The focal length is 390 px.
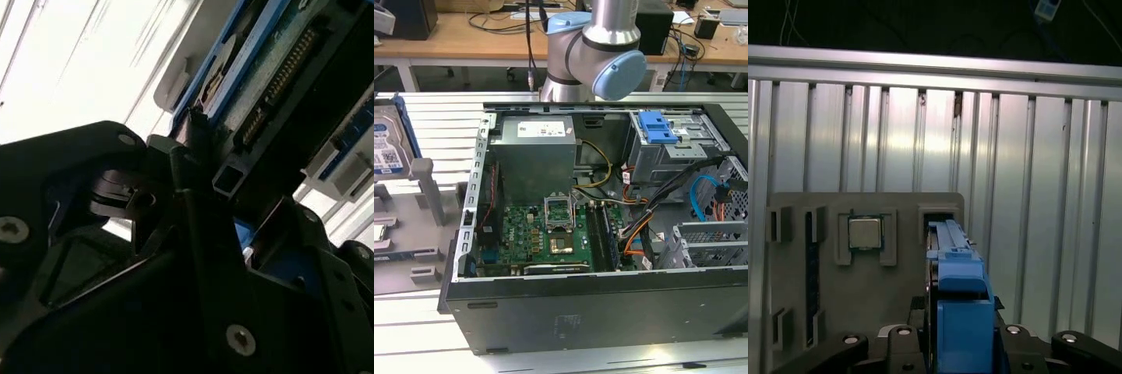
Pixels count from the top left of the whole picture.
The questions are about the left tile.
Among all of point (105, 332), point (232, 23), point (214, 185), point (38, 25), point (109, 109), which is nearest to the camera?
point (105, 332)

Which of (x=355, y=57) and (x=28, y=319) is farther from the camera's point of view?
(x=355, y=57)

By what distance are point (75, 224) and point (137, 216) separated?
0.017 meters

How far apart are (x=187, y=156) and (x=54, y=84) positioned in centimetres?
24.8

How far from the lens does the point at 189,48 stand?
300mm

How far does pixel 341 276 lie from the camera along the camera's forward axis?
9.4cm

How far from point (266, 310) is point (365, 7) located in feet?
0.256

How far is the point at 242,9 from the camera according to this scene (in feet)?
0.649

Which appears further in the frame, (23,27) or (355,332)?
(23,27)

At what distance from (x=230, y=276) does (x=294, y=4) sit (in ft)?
0.320

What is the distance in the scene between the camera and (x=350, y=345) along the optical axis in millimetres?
74

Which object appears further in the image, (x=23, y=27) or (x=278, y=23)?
(x=23, y=27)

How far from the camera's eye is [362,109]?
0.313 m

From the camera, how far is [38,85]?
327 millimetres

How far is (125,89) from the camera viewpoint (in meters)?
0.326

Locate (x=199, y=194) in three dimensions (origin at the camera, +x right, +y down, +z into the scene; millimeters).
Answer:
(3, 2, 98)

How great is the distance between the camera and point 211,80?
0.637ft

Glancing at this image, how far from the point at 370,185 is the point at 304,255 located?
26.5cm

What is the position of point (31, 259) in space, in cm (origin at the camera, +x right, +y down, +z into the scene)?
(-2.6, 1.2, 6.7)

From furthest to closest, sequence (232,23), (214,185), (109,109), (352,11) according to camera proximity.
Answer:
1. (109,109)
2. (232,23)
3. (214,185)
4. (352,11)

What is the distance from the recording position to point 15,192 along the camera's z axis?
77 millimetres

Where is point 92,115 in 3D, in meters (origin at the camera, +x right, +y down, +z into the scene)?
(-0.082, -0.062, 0.340)
